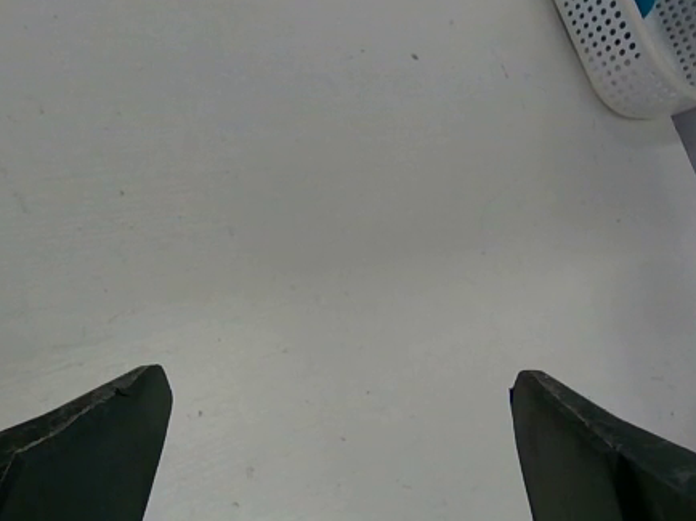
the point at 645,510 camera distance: 0.077 m
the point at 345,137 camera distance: 0.482 m
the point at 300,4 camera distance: 0.504 m
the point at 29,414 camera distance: 0.312 m
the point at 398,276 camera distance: 0.463 m
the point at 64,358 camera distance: 0.329 m
